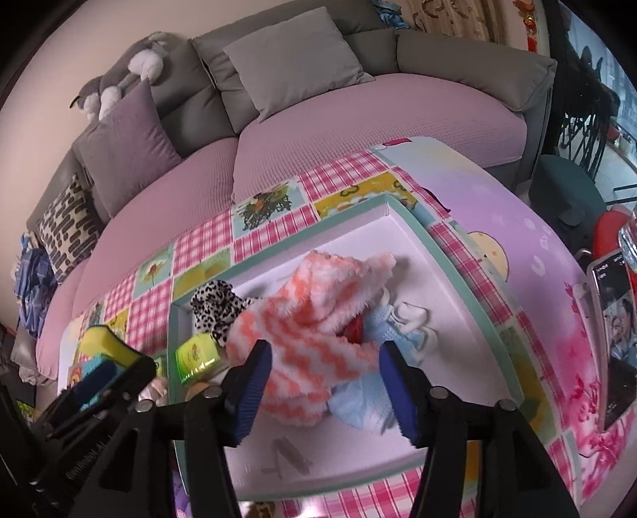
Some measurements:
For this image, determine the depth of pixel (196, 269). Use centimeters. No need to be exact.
Close to 33 centimeters.
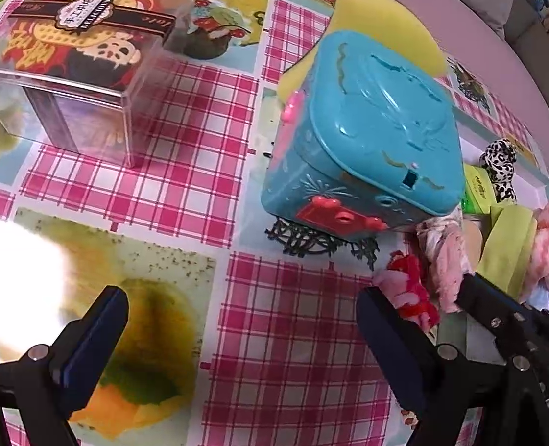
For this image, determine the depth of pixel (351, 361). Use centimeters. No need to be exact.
Close to 16 centimeters.
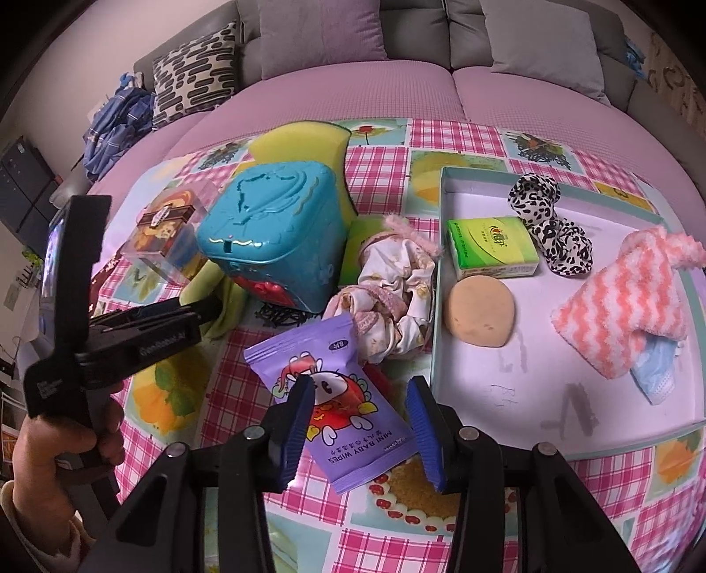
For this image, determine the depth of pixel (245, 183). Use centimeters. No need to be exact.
Close to 15 centimeters.
